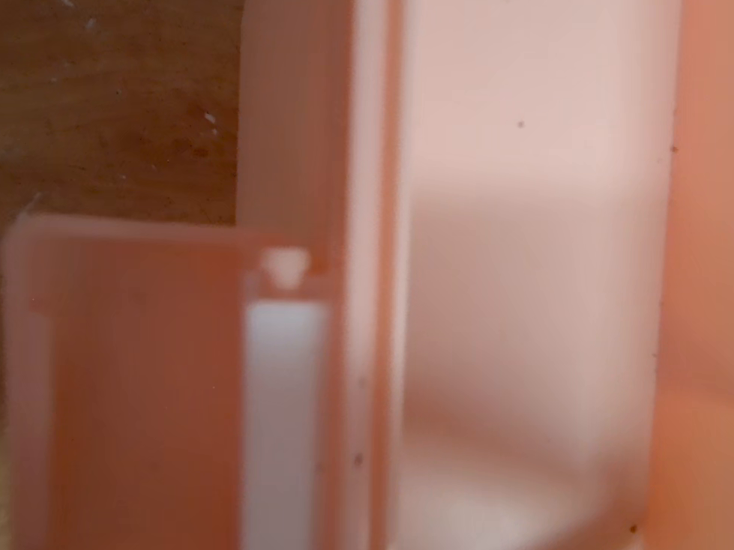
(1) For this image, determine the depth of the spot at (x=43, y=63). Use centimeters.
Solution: 15.6 centimeters
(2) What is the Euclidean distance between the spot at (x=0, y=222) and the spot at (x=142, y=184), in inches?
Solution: 1.3 inches
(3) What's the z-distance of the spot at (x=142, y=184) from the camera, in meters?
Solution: 0.164 meters
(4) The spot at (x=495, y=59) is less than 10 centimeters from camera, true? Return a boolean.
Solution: true
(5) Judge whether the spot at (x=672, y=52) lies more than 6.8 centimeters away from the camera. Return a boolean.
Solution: true
